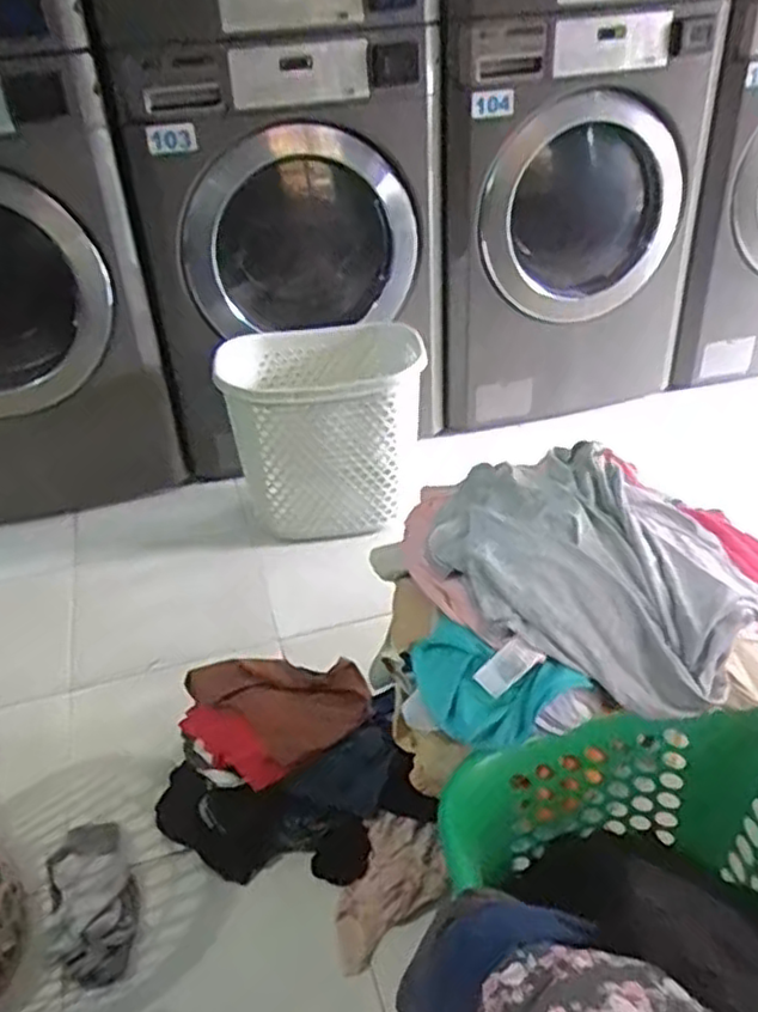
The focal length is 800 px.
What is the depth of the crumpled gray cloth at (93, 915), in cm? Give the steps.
Edges: (91, 823), (94, 989)
Real span ~ 23.3 cm
Apparent span = sqrt((94 - 91)**2 + (989 - 823)**2) = 166 px
Distance from the camera = focal length * real span / apparent span = 800 * 23.3 / 166 = 112.3 cm
